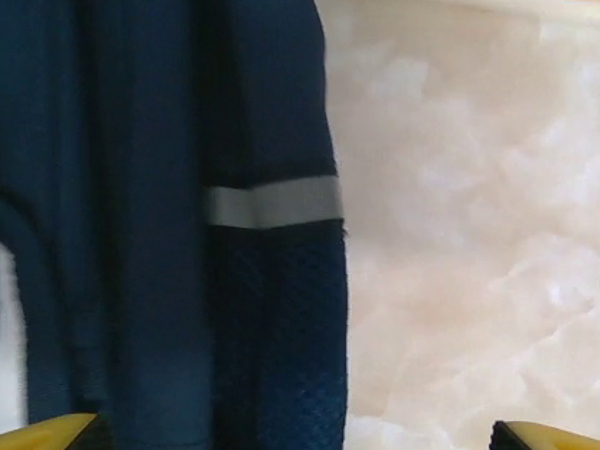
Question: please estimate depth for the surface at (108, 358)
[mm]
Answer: 138

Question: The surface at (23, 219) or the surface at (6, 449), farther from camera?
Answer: surface at (23, 219)

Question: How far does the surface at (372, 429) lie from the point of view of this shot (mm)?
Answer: 176

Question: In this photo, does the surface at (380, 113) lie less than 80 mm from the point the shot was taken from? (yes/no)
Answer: No.

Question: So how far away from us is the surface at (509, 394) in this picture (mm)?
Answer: 180

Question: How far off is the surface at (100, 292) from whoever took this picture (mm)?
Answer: 140

